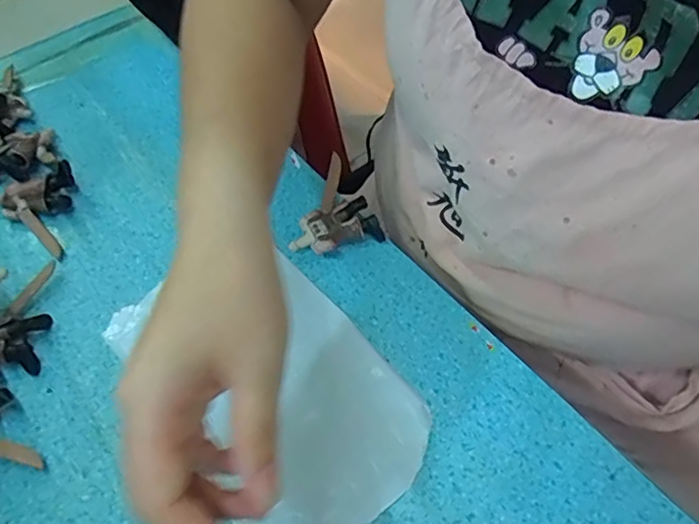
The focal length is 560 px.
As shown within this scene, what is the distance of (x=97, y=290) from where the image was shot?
0.366 m

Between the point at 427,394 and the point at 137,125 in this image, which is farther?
the point at 137,125

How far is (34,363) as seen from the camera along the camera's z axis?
0.329 meters

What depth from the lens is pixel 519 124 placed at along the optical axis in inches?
9.39

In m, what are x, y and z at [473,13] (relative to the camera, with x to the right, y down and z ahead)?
(0.052, -0.105, 0.234)

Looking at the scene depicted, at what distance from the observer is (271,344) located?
21.6 cm

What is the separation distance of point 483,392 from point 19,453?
25.8cm

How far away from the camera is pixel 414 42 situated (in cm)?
26.1

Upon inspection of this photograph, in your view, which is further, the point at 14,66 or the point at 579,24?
the point at 14,66

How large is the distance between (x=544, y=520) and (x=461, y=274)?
13.8 cm

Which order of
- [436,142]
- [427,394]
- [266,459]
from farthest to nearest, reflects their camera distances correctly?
[427,394], [436,142], [266,459]

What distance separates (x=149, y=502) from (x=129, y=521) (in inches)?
4.37

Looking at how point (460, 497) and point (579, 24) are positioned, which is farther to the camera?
point (460, 497)

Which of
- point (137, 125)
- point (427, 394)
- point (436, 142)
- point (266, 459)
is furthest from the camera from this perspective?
point (137, 125)

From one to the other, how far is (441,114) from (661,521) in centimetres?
22.5

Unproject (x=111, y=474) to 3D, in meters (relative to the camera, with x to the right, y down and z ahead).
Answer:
(-0.127, 0.114, 0.299)

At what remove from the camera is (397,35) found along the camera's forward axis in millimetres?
273

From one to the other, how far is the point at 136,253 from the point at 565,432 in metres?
0.292

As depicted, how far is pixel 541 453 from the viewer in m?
0.295

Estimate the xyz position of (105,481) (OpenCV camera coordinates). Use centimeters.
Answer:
(-13.0, 11.7, 29.8)

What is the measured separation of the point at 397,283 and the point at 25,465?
0.235 m

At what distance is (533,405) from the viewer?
0.310 metres

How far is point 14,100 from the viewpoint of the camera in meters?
0.451
